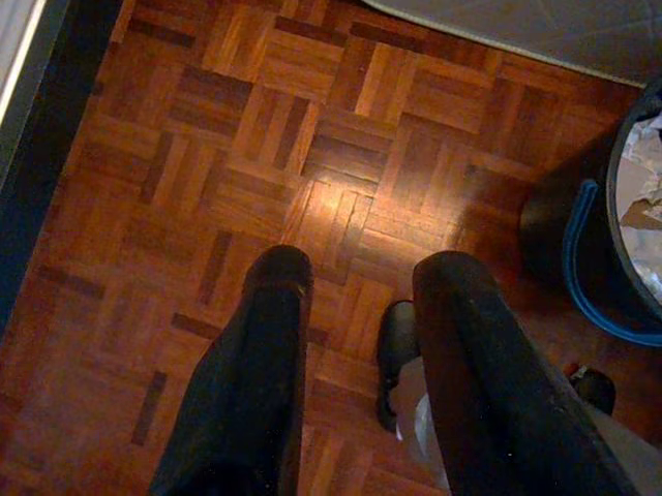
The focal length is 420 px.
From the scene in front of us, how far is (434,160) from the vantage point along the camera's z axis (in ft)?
2.152

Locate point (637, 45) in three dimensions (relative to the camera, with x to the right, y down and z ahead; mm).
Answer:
(408, -269, 557)

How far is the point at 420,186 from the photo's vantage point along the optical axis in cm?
65.6

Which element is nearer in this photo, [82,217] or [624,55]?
[624,55]

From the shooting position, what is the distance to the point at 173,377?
662 millimetres

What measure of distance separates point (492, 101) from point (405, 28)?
0.182 meters

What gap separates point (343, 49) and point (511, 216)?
0.376 m

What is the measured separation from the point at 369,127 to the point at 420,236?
190mm

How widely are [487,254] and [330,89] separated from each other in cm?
36.0

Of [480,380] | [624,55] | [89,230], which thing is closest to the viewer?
[480,380]

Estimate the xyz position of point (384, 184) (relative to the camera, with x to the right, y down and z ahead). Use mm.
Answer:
(80, -97, 660)

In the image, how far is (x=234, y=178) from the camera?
67.4 centimetres

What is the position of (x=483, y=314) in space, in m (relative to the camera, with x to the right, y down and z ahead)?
(0.026, 0.012, 0.073)

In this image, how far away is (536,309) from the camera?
2.079 feet

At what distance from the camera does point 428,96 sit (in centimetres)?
66.0

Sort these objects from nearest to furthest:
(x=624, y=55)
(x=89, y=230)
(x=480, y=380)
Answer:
(x=480, y=380) < (x=624, y=55) < (x=89, y=230)

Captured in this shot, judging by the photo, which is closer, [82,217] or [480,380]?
[480,380]

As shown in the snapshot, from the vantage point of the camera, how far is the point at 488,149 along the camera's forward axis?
2.135ft

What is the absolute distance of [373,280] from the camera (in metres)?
0.652

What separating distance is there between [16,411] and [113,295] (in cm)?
24.7

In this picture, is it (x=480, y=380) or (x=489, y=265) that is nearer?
(x=480, y=380)

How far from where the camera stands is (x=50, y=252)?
68.4 cm

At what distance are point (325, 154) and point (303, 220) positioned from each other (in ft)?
0.364
